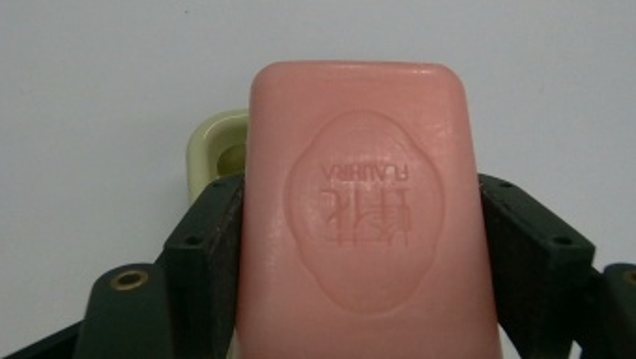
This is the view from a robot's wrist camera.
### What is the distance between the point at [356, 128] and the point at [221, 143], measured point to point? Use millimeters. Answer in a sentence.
Measured point to point, the point at [356, 128] and the point at [221, 143] are 91 mm apart.

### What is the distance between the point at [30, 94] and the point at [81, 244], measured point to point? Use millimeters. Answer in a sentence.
Measured point to point, the point at [30, 94] and the point at [81, 244] are 91 mm apart.

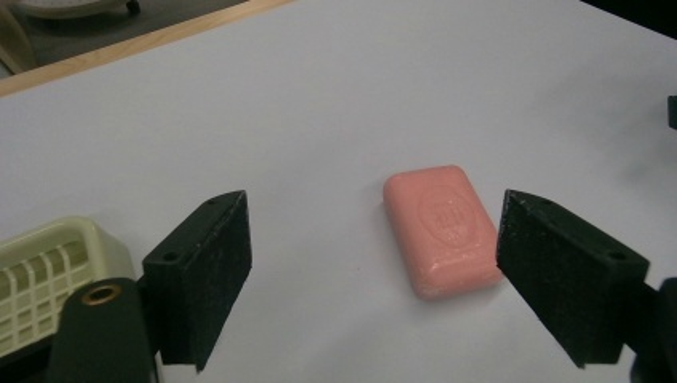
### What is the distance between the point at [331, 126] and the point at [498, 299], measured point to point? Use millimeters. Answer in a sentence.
Measured point to point, the point at [331, 126] and the point at [498, 299] are 171 mm apart.

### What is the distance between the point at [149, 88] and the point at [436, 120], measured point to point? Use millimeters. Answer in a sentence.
Measured point to point, the point at [149, 88] and the point at [436, 120] are 253 mm apart.

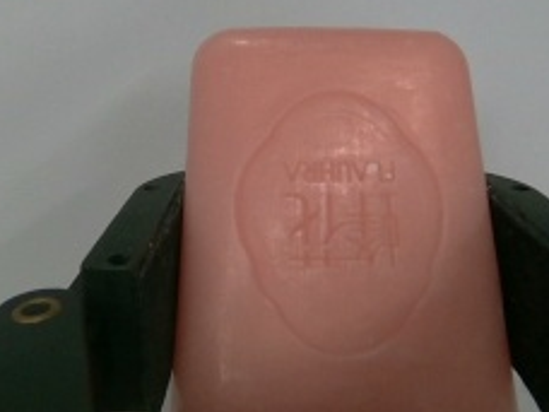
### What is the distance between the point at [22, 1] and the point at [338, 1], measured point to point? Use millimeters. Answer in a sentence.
Measured point to point, the point at [22, 1] and the point at [338, 1] are 97 mm apart.

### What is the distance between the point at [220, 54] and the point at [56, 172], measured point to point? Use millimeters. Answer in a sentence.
Measured point to point, the point at [220, 54] and the point at [56, 172] are 72 mm apart.

